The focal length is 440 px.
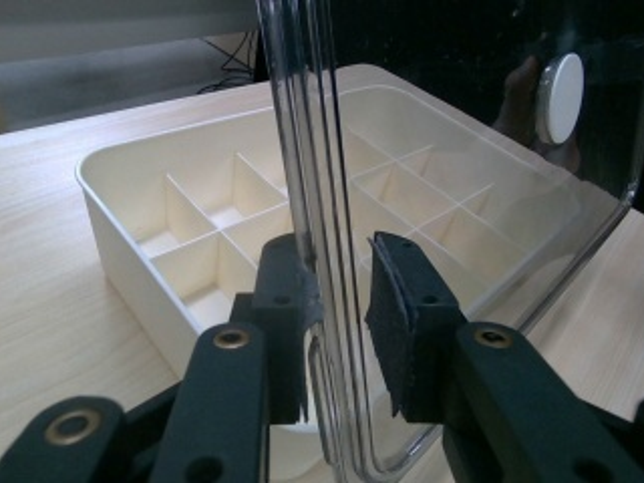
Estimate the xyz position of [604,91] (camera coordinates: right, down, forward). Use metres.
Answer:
(0.171, -0.091, 0.274)

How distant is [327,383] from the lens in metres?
0.096

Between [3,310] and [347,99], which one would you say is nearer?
[347,99]

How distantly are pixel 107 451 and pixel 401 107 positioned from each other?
0.126 metres

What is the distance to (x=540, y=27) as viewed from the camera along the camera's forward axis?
0.211 m

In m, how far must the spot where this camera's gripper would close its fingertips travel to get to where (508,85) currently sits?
0.142

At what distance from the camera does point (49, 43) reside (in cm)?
126.8

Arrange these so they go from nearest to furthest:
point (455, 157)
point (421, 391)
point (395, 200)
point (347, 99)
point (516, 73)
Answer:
point (421, 391), point (347, 99), point (395, 200), point (455, 157), point (516, 73)

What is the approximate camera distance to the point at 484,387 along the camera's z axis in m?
0.062

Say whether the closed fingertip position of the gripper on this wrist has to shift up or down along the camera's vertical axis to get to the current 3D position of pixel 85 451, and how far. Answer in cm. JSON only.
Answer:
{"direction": "down", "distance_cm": 1.8}

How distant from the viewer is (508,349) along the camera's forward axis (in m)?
0.070

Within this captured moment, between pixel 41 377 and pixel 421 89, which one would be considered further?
pixel 41 377

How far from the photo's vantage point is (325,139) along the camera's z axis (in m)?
0.080

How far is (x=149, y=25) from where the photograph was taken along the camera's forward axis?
1492 mm

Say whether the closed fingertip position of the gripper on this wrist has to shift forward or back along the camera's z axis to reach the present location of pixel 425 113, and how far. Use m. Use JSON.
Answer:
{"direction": "forward", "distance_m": 0.047}

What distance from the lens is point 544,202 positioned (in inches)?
9.48

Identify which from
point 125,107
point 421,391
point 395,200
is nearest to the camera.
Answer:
point 421,391

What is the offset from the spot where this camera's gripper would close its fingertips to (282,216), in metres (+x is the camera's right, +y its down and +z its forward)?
(-0.029, -0.024, 0.178)

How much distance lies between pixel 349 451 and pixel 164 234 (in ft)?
0.761

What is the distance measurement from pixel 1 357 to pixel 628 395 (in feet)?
1.277

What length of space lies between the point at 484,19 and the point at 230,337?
0.169m

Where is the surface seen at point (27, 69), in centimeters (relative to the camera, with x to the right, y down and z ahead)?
(-116.0, -67.8, 164.1)

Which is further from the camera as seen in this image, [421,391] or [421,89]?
[421,89]

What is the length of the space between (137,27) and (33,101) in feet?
1.554

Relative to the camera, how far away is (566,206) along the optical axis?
25.8cm

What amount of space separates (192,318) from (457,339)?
4.99 inches

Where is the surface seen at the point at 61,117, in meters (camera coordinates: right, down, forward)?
(-0.917, -0.436, 1.478)
